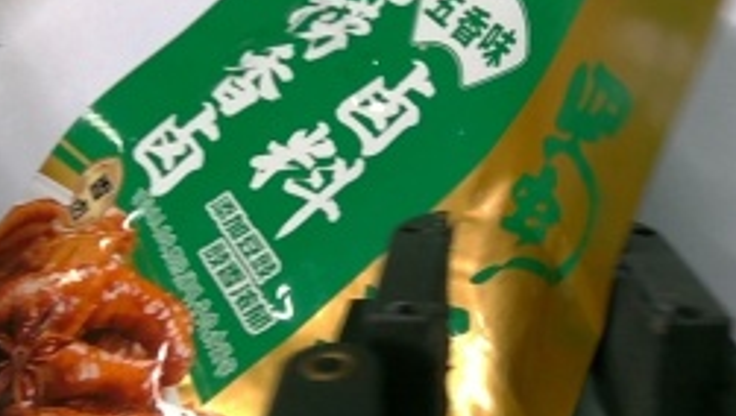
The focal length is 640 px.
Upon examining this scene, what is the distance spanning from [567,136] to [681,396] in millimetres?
51

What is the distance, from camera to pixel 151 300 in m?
0.160

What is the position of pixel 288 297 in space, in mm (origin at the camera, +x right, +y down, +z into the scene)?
(-17, 20, 148)

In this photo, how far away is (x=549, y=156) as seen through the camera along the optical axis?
10.8cm

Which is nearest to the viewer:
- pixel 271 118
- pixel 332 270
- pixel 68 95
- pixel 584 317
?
pixel 584 317

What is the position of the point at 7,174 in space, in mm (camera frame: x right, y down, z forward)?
(-117, -11, 226)

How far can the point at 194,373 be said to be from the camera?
148 mm

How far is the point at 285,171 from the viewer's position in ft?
0.527

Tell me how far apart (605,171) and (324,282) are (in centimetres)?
7.2

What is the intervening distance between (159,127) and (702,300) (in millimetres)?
150

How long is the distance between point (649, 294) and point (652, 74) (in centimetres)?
3.9

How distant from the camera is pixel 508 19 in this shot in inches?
5.78

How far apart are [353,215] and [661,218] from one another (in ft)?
0.223

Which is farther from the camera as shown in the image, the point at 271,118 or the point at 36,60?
the point at 36,60

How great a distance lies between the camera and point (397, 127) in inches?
6.06

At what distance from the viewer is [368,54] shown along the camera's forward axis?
6.51 inches

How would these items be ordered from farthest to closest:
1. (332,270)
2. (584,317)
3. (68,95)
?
(68,95) → (332,270) → (584,317)

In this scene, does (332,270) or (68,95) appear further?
(68,95)

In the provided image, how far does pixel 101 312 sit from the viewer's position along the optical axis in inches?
6.50

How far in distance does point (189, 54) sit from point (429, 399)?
145 mm

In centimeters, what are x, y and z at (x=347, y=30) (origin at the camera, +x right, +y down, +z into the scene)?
(-0.5, -4.7, 17.1)

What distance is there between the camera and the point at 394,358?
75 millimetres
